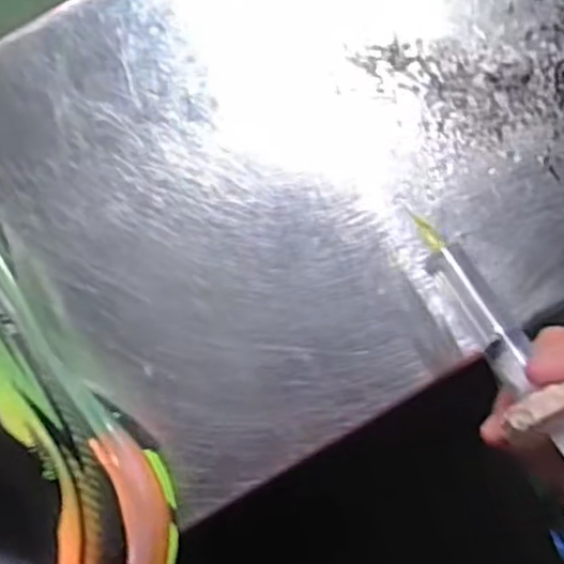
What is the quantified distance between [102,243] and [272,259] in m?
0.077

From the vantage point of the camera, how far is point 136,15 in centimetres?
36.0

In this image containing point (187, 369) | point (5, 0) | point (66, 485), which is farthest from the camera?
point (5, 0)

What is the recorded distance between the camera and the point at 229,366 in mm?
349

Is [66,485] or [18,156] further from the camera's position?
[18,156]

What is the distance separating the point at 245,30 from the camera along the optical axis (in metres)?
0.358

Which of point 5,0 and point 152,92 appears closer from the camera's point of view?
point 152,92

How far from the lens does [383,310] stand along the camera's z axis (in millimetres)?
346

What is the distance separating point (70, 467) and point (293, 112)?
0.602 ft

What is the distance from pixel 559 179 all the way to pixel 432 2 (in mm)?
100

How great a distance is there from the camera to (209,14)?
0.360 metres

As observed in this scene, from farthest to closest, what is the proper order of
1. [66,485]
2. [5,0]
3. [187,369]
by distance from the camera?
1. [5,0]
2. [187,369]
3. [66,485]

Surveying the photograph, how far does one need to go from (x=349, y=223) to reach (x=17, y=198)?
0.151 m

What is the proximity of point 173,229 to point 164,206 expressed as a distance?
12 mm

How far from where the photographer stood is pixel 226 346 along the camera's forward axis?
1.145ft

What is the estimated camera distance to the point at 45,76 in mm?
358

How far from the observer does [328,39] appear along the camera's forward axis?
358 mm

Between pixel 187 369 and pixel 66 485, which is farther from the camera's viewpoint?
pixel 187 369

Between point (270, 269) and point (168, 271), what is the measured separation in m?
0.046

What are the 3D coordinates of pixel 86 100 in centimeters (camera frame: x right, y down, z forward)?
(-9.1, -8.4, 35.6)

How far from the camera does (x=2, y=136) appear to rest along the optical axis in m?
0.355

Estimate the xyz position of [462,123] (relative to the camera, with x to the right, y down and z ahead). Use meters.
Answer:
(0.083, -0.073, 0.357)

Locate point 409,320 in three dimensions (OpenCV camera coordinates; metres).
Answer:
(0.056, 0.017, 0.345)
